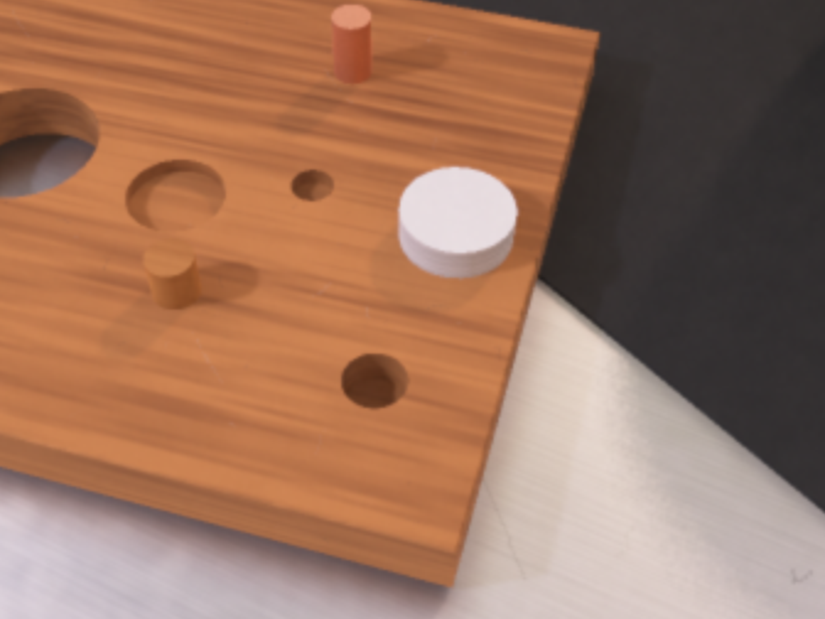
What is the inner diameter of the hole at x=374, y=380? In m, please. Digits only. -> 0.015
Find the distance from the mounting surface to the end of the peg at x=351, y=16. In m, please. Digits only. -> 0.019
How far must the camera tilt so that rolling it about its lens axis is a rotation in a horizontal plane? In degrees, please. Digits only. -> 39
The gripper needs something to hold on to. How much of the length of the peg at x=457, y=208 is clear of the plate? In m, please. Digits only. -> 0.009
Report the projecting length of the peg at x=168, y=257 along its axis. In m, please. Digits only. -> 0.012
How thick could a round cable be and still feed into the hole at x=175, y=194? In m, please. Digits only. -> 0.026
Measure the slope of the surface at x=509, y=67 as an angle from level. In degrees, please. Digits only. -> 0
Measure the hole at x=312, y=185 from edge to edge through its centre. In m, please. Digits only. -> 0.011
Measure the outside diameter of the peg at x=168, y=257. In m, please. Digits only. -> 0.012
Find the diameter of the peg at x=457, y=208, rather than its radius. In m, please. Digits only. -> 0.028
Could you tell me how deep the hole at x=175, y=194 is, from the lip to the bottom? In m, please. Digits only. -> 0.004
